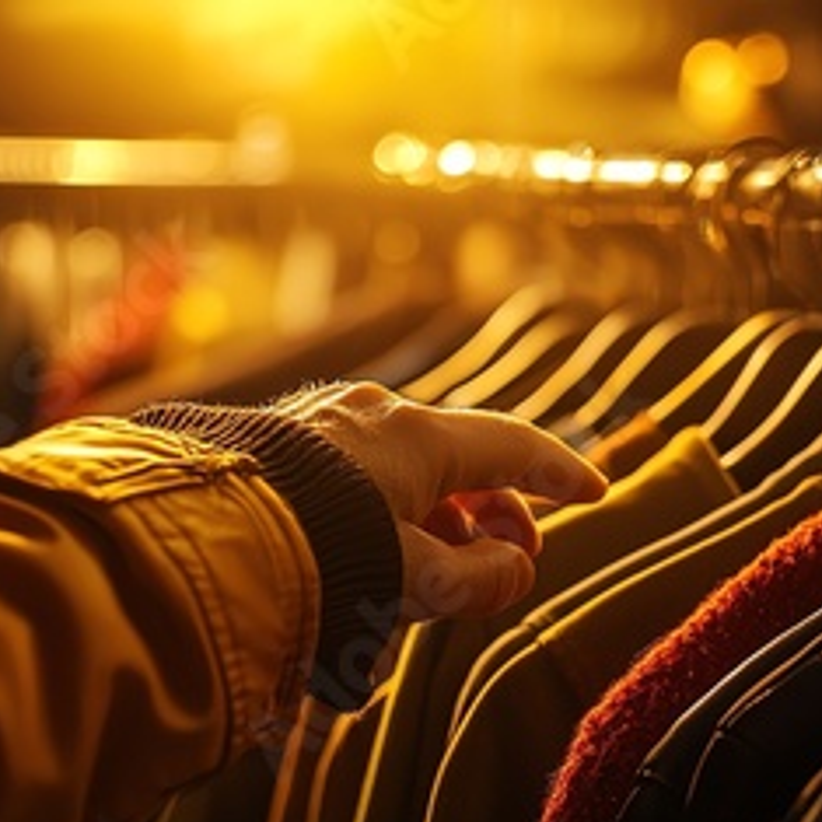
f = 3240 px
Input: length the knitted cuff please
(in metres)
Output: Approximately 0.12 m.
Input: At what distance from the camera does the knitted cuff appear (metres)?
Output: Approximately 1.22 m.
